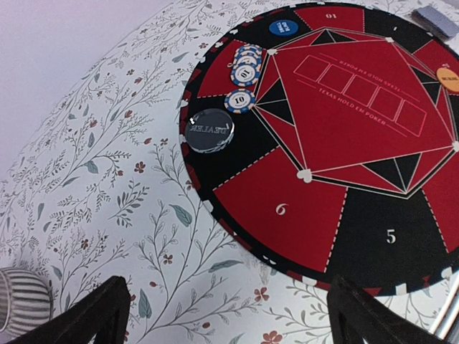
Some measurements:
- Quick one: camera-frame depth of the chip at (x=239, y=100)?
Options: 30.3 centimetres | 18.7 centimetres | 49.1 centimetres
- 30.3 centimetres
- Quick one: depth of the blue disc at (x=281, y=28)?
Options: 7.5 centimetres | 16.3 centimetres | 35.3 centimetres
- 35.3 centimetres
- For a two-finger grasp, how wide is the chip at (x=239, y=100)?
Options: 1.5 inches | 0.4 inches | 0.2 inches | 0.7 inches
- 1.5 inches
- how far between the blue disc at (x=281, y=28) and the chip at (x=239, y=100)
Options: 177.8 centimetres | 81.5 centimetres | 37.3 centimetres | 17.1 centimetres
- 17.1 centimetres
